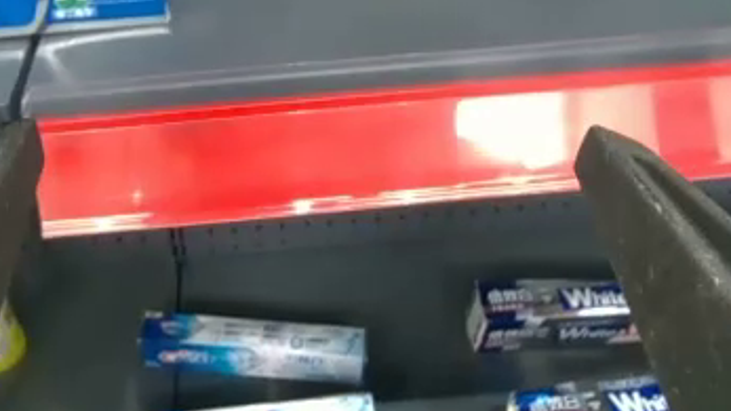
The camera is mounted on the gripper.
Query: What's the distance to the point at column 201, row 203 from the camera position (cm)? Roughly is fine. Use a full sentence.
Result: The point at column 201, row 203 sits 24 cm from the camera.
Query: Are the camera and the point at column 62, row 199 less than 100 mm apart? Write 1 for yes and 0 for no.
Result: 0
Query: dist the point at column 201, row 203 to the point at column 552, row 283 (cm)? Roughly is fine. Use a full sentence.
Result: Taking depth into account, the point at column 201, row 203 and the point at column 552, row 283 are 45 cm apart.
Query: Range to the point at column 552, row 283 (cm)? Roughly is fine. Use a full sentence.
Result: The estimated depth of the point at column 552, row 283 from the camera is 63 cm.
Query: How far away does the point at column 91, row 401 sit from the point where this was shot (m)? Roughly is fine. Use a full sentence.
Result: Relative to the camera, the point at column 91, row 401 sits at a depth of 0.54 m.
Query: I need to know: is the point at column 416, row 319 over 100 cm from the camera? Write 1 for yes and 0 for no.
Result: 0
